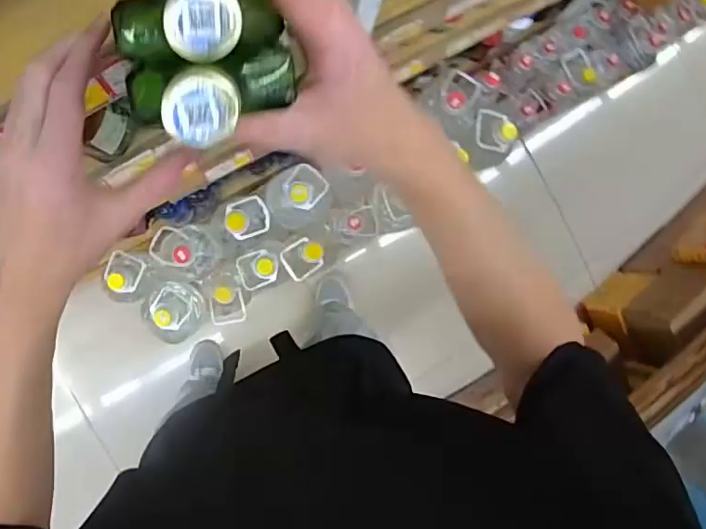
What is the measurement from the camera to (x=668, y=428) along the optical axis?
0.980 meters

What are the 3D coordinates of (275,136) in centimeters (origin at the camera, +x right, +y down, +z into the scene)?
(-4.0, -6.7, 29.6)

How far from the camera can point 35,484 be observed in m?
0.375

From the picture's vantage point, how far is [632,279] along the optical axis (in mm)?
1621

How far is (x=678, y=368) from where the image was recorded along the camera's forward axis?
1.056 meters

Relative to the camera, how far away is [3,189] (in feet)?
0.975

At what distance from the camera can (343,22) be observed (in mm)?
257

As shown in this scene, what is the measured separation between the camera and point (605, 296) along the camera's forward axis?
5.475 ft

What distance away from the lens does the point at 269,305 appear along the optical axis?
4.920 ft

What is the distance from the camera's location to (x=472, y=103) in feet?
4.642

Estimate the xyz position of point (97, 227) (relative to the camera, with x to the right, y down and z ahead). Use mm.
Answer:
(-152, -22, 320)

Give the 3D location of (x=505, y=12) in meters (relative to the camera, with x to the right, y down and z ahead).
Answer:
(0.329, -0.485, 1.046)
